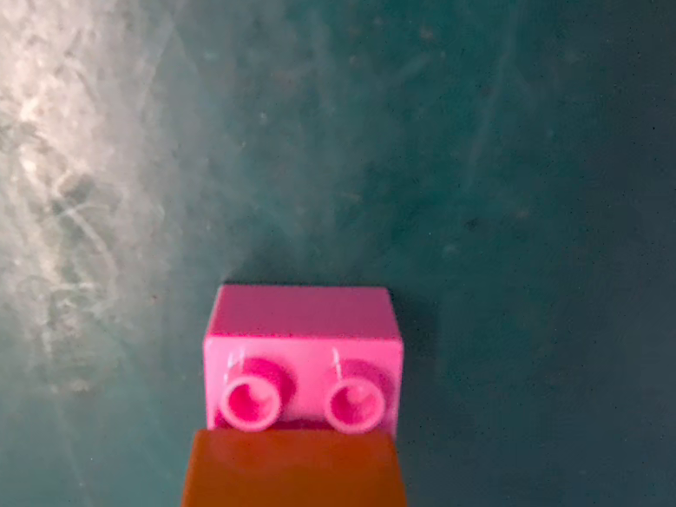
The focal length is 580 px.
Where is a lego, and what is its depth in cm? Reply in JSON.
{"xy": [300, 347], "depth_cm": 9.2}
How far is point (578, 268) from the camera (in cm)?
10.7
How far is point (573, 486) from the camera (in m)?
0.125
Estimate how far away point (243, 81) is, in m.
0.097
